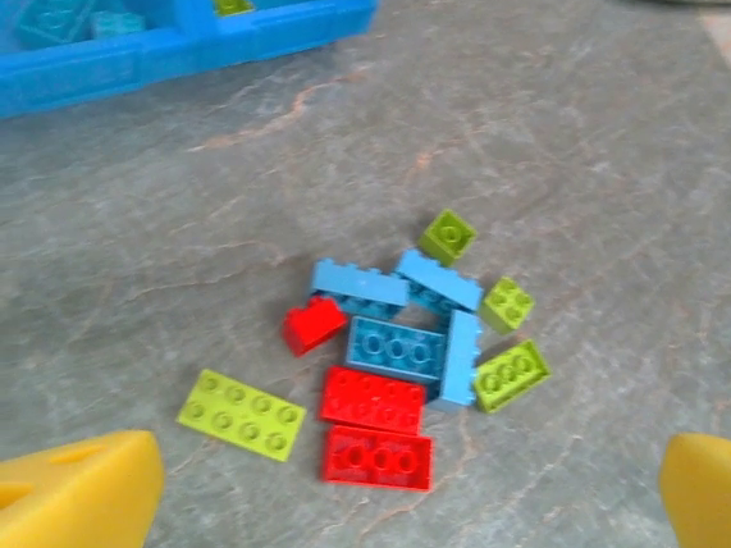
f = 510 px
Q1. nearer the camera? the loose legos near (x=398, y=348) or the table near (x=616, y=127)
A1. The loose legos.

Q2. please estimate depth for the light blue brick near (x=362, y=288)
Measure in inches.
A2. The camera is 13.0 in from the light blue brick near (x=362, y=288).

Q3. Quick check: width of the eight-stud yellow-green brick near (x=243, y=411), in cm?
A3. Something like 3.2 cm.

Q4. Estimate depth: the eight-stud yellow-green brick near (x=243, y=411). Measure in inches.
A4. Looks like 11.2 in.

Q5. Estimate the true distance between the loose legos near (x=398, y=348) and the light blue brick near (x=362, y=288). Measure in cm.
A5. I'd say 4.7 cm.

